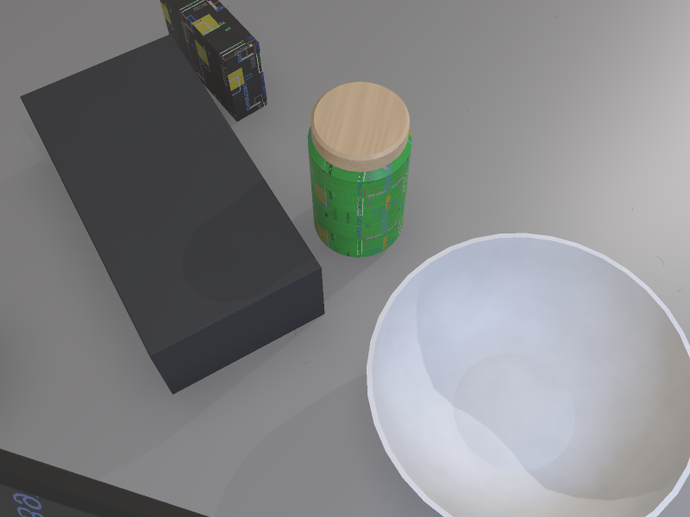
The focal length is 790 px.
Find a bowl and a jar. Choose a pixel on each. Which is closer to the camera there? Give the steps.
Bowl: pixel (531, 383), depth ≈ 50.7 cm
Jar: pixel (359, 167), depth ≈ 45.8 cm
Compare the depths: 45.8 < 50.7
Closer to the camera: jar
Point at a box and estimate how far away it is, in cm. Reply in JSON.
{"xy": [219, 52], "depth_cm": 55.5}
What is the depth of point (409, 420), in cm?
47.8
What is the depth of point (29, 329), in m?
0.531
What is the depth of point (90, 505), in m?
0.274
